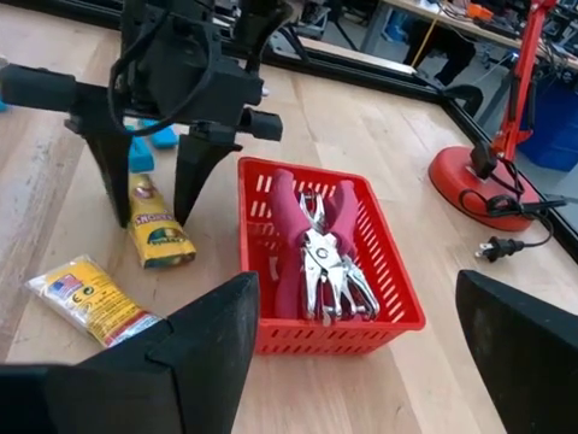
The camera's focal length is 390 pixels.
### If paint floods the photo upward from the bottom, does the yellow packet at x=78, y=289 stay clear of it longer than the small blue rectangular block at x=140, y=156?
no

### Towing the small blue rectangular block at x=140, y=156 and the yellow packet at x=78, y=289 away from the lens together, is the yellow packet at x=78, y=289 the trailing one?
yes

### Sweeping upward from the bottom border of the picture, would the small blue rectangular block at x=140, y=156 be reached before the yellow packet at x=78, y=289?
no

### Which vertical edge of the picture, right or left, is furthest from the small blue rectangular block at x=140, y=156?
right

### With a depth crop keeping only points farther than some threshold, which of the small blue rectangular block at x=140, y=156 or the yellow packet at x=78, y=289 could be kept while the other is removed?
the small blue rectangular block

